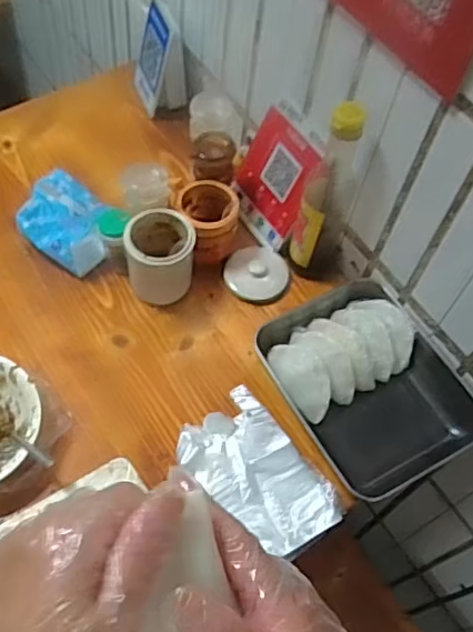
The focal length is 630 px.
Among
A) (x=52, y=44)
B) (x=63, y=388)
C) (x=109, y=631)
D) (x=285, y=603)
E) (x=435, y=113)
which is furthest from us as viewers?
(x=52, y=44)

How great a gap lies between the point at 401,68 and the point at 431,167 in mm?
99

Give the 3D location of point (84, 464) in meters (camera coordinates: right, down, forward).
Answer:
(-0.178, 0.175, 0.719)

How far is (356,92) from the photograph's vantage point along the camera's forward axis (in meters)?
0.729

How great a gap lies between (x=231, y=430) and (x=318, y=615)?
1.553 feet

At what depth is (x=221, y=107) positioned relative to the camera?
2.964 ft

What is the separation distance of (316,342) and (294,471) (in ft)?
0.524

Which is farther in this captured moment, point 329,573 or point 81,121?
point 81,121

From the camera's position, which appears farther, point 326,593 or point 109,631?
point 326,593

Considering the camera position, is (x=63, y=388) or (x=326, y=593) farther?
(x=326, y=593)

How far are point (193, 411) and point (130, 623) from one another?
52.3 centimetres

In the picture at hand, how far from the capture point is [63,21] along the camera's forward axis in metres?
1.397

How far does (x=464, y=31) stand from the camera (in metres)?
0.585

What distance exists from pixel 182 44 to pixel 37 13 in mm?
707

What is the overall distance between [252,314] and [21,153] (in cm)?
43.4

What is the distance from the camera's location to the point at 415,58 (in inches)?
25.18

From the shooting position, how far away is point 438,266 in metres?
0.739

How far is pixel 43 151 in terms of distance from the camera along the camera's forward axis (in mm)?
980

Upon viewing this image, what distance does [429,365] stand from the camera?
0.792 metres

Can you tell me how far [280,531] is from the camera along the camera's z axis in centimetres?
69.2

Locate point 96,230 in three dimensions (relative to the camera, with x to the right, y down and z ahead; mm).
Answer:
(-182, -108, 831)

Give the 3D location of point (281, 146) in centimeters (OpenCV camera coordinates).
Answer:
(5.7, -21.6, 86.3)

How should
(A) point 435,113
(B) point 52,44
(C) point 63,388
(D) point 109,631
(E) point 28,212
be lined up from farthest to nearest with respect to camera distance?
(B) point 52,44 → (E) point 28,212 → (C) point 63,388 → (A) point 435,113 → (D) point 109,631
